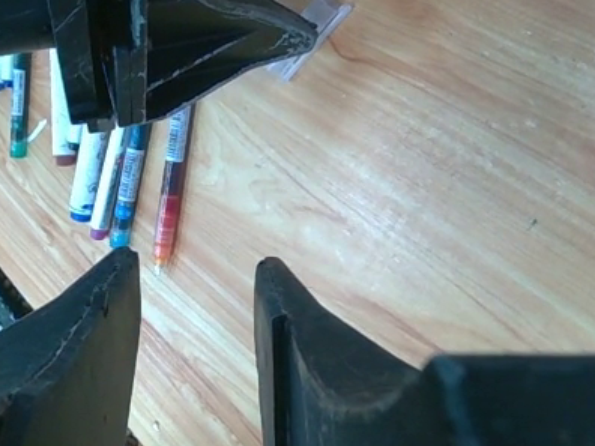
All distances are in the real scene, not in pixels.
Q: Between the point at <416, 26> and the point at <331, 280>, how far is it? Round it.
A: around 11 centimeters
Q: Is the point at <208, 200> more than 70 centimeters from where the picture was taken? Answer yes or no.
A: no
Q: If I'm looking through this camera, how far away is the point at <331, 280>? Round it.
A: around 28 centimeters
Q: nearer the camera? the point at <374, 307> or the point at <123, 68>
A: the point at <123, 68>
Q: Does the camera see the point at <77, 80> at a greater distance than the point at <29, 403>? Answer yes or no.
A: yes
